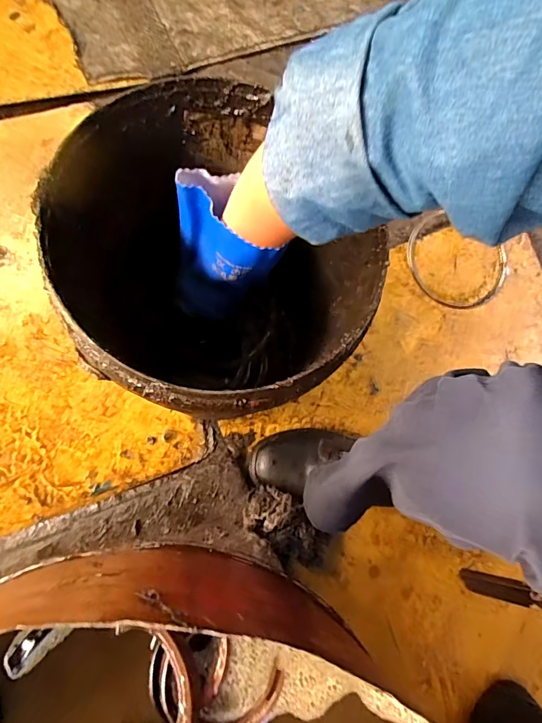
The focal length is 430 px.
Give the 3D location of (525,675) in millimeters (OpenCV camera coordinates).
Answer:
(371, 457, 620)

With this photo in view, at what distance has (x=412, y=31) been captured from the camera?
181 mm

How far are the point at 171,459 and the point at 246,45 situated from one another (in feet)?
2.46

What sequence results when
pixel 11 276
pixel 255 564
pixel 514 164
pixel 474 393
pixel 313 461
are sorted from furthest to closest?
pixel 11 276
pixel 313 461
pixel 255 564
pixel 474 393
pixel 514 164

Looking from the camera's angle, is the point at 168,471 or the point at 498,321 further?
the point at 498,321

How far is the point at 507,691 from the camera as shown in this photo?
0.58 meters

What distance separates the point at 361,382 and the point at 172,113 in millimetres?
456

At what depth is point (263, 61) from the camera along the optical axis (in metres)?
0.78

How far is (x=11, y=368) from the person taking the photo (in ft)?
2.08

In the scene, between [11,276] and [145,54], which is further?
[145,54]

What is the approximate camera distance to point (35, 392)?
0.63 metres

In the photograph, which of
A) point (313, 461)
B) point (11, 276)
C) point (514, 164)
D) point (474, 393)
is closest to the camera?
point (514, 164)

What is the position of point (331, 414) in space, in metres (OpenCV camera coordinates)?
(0.094, 0.084, 0.667)

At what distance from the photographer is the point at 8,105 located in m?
0.71

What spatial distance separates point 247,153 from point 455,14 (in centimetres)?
31.8

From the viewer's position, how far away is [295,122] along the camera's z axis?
0.23m

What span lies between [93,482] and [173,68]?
71.4cm

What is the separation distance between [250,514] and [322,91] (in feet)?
1.61

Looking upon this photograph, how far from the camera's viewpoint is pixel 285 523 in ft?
1.83

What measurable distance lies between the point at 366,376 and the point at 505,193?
1.709 ft

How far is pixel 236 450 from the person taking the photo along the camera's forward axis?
63.3cm

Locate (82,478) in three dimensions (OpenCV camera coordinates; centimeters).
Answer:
(-26.6, 16.5, 60.2)

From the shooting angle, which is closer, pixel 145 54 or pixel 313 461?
pixel 313 461
